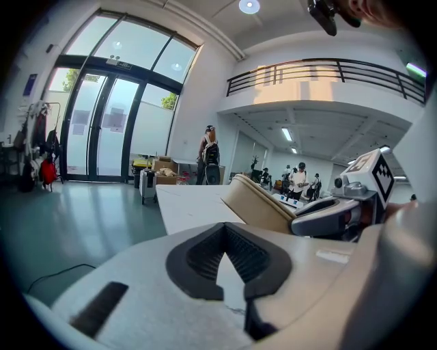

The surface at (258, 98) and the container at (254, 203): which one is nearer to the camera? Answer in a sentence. Between the surface at (258, 98) and the container at (254, 203), the one that comes first in depth is the container at (254, 203).
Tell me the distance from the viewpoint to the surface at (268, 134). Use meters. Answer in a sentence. The estimated depth of the surface at (268, 134) from the camera is 4.47 m.
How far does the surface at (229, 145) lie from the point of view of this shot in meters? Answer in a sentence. The distance from the camera to the surface at (229, 145) comes out to 3.74 m.
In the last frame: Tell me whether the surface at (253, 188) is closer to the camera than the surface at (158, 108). yes
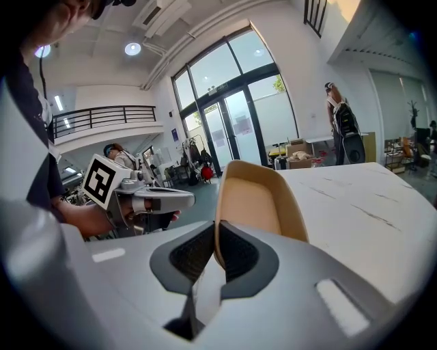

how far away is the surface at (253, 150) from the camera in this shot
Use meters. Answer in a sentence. Along the camera's viewing axis, the surface at (253, 150) is 2.81 m out.
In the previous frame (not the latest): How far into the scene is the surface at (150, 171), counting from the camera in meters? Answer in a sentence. Judging by eye, the surface at (150, 171) is 1.48 m from the camera.
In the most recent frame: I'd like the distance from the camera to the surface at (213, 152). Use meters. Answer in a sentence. The surface at (213, 152) sits 3.45 m from the camera.
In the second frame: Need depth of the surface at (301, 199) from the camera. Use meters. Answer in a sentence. The distance between the lens and the surface at (301, 199) is 0.29 m.
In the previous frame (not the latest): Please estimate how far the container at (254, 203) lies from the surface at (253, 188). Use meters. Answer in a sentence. In the real scene, the container at (254, 203) and the surface at (253, 188) are separated by 0.02 m, point to point.
